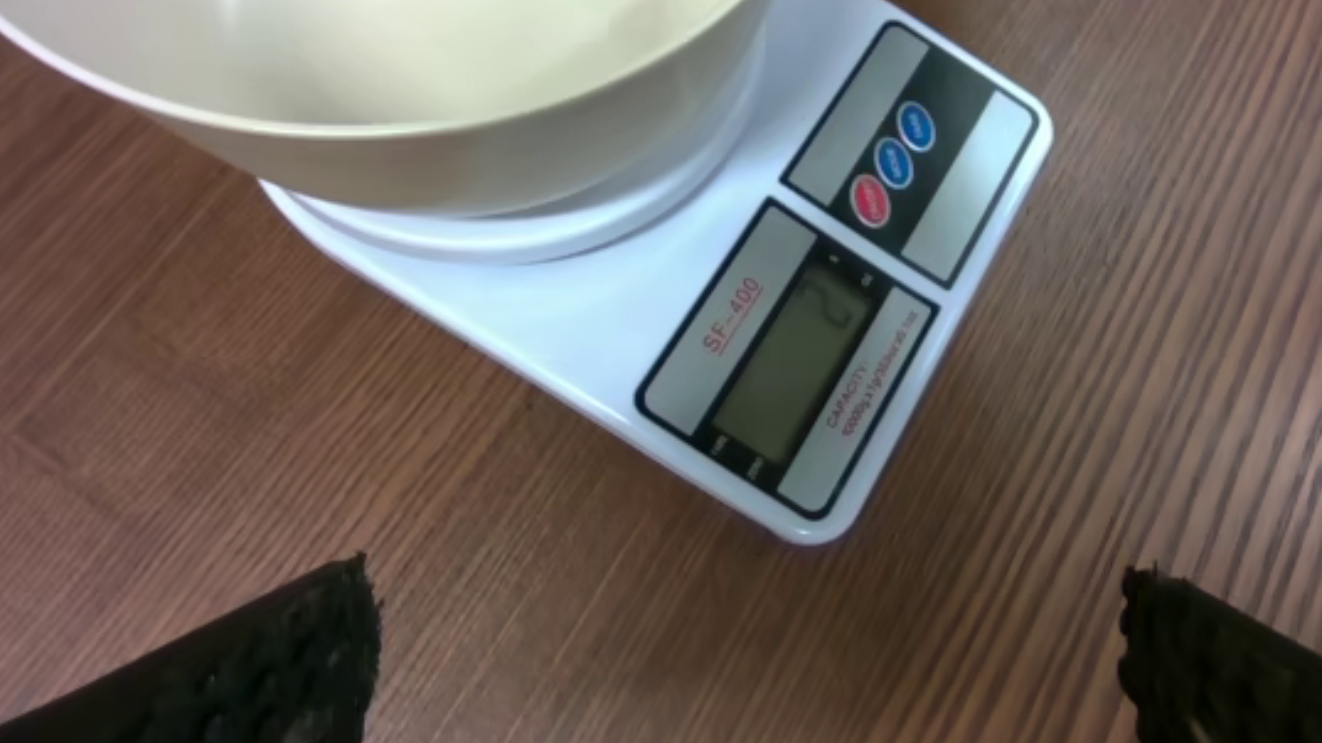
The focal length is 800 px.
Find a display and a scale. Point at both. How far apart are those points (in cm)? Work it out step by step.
Display: at (774, 399), depth ≈ 20.3 cm
Scale: at (729, 298), depth ≈ 20.7 cm
Gap in the image plane ≈ 2.8 cm
Depth gap = 20.7 − 20.3 = 0.4 cm
Straight-line distance = √(gap in the image plane² + depth gap²) = √(2.8² + 0.4²) = 2.8 cm
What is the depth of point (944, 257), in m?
0.223
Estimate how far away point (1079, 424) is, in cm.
22.9
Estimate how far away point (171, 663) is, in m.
0.067
